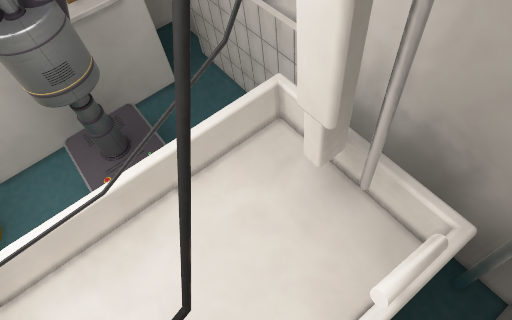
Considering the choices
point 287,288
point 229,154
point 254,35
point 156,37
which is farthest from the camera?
point 156,37

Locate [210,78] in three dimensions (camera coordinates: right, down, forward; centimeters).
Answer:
(-38.1, -68.2, 295.9)

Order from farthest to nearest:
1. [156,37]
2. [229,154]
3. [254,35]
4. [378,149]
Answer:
[156,37] → [254,35] → [229,154] → [378,149]

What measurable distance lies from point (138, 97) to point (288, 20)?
151.4cm

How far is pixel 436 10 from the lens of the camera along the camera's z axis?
1211 mm

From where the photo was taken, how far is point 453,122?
1.430 meters

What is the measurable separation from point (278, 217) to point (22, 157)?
80.92 inches

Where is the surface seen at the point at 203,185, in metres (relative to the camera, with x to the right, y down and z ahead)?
(-0.249, 0.121, 1.675)

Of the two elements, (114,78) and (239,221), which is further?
(114,78)

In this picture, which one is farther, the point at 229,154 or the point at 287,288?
the point at 229,154

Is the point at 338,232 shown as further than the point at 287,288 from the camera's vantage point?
Yes

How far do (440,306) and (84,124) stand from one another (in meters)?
2.162

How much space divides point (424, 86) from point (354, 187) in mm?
511

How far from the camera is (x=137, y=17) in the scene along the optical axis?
2408mm

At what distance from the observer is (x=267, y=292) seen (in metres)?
1.381

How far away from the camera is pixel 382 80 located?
5.328 feet

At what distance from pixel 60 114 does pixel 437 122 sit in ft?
7.845

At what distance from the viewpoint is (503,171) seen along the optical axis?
1.370 metres

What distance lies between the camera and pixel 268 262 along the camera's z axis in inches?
56.87

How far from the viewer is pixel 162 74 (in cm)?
284.4

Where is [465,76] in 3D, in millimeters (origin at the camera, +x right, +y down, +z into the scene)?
(750, -299, 1266)

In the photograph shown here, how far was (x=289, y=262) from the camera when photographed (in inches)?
56.53

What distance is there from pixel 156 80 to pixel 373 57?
1839 mm
